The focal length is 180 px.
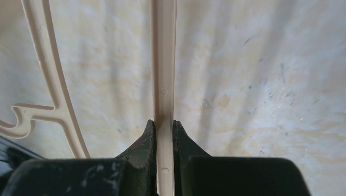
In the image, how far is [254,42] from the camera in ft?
0.68

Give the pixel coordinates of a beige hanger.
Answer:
(163, 61)

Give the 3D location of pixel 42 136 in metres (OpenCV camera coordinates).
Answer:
(-0.311, 0.088, 0.416)

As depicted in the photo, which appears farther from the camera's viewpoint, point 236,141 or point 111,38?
point 111,38

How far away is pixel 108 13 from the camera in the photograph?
261 mm

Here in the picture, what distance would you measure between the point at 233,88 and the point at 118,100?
18.7 cm

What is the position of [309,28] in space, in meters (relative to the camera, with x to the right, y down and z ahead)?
(0.145, -0.075, 0.185)

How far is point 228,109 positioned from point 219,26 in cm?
10.8

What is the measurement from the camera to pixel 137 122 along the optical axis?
303 mm

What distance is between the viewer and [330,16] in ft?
0.58

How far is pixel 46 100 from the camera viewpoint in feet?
1.22

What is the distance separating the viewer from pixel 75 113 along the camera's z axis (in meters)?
0.35

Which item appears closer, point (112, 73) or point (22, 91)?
point (112, 73)

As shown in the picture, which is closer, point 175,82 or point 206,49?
point 206,49

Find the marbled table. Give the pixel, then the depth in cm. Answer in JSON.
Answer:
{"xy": [253, 81], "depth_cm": 22.1}

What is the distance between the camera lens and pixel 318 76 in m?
0.20

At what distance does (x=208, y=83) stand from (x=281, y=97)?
0.09 m

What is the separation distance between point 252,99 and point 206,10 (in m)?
0.12

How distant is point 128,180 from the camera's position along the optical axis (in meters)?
0.03
